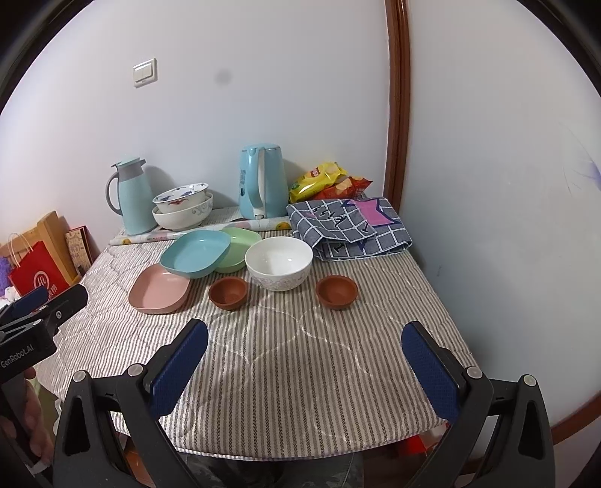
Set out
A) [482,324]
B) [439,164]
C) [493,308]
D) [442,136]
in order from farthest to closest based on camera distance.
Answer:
[439,164], [442,136], [482,324], [493,308]

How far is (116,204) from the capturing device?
0.645 metres

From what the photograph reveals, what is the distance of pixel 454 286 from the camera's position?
0.491 meters

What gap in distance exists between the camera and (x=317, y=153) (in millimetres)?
681

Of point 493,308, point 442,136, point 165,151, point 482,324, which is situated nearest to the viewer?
point 493,308

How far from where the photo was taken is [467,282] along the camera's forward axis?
0.440 meters

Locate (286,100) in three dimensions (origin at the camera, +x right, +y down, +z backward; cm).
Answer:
(-5.6, -46.2, -57.2)

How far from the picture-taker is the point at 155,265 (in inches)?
17.30

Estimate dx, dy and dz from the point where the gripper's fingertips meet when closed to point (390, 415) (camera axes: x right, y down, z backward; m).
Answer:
(0.107, 0.169, -0.101)

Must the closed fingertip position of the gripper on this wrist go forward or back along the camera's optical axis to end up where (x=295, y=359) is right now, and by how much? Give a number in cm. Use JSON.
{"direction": "forward", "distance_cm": 17.7}

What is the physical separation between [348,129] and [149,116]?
0.649 meters

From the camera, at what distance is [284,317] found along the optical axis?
0.371 metres

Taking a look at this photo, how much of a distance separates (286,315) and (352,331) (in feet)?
0.365

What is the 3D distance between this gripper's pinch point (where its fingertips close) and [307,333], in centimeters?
23.0

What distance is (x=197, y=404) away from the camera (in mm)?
240

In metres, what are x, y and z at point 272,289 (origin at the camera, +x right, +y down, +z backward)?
(-0.057, 0.057, -0.392)

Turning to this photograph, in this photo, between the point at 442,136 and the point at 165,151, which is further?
the point at 165,151

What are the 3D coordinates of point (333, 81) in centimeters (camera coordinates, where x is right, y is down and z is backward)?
(8.4, -52.6, -54.8)

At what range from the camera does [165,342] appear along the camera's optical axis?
0.315m

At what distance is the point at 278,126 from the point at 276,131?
17 millimetres

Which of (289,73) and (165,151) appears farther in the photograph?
(165,151)

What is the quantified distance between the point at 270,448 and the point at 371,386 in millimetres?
157

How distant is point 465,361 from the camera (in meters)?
0.277

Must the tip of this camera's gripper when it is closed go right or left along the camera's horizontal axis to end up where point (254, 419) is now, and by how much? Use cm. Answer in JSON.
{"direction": "left", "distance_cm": 6.5}

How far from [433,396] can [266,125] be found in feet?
2.369

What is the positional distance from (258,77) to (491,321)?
2.812 feet
